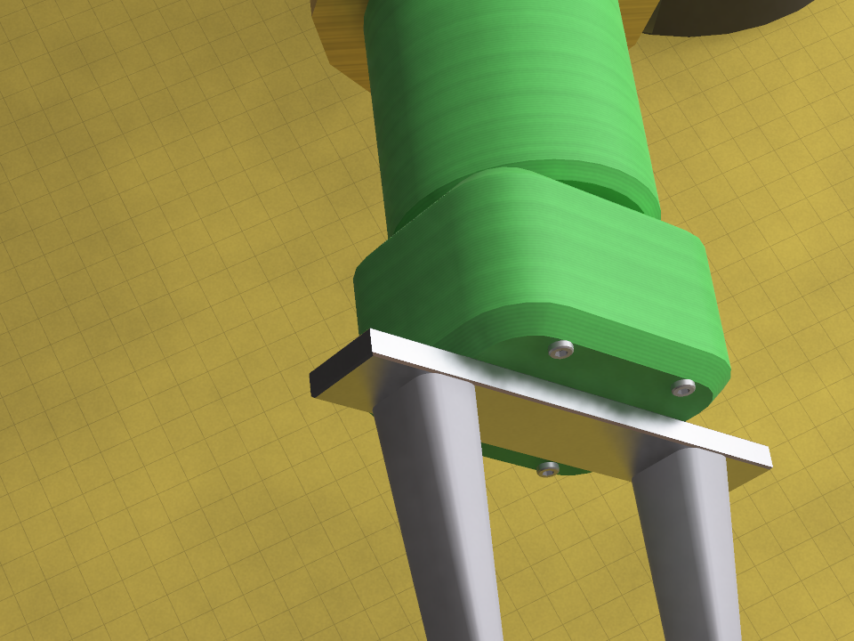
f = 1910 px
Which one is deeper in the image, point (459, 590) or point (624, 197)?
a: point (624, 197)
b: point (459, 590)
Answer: a
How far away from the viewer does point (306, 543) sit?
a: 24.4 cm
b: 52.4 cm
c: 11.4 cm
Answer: b
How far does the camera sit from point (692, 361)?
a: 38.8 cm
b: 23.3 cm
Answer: a
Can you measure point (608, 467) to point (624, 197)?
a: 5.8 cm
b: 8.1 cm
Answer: a
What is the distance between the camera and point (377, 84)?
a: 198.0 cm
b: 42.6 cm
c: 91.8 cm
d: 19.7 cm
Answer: b
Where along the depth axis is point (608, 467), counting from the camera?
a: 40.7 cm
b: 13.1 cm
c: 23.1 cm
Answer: a
